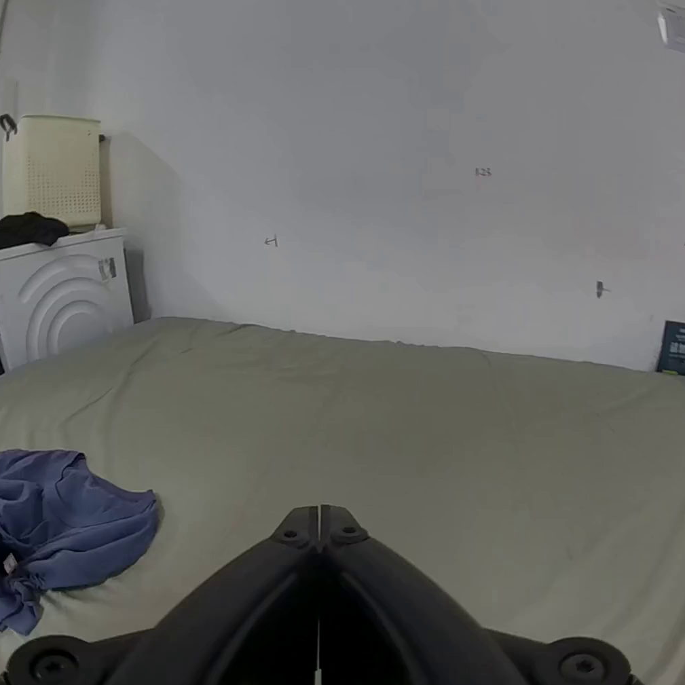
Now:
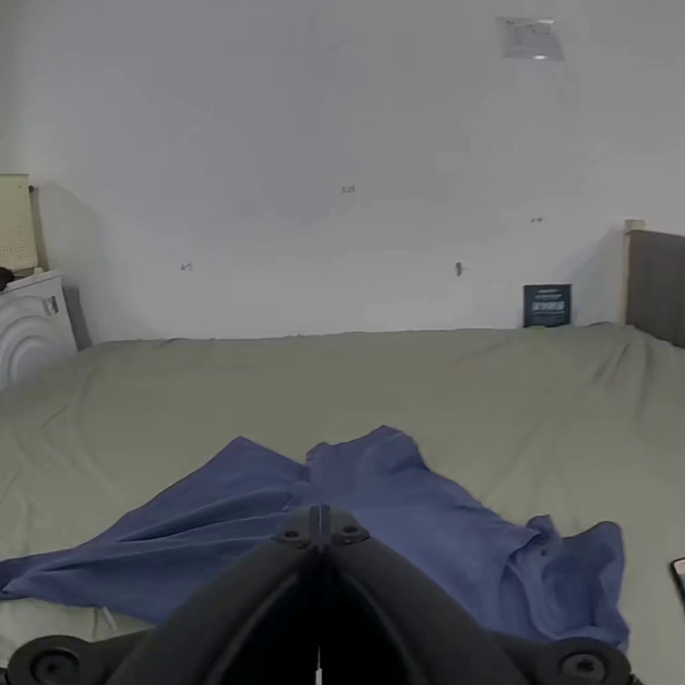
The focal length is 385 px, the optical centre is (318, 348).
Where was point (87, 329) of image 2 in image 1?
[148, 300]
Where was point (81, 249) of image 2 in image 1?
[151, 209]
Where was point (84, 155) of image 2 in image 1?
[163, 104]
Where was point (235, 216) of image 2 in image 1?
[336, 188]
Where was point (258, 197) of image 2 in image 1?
[368, 169]
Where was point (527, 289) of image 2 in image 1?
[668, 325]
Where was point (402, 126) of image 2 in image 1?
[550, 107]
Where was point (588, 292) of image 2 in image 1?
out of view
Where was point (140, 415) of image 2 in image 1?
[190, 432]
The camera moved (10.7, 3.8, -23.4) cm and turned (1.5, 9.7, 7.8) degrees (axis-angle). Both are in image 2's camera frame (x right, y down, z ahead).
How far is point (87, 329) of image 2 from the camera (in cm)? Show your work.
Same point in image 1: (148, 300)
Lens distortion: too large to triangulate
Depth ≈ 165.6 cm
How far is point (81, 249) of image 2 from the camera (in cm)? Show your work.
Same point in image 1: (151, 209)
Lens distortion: too large to triangulate
Depth ≈ 151.7 cm
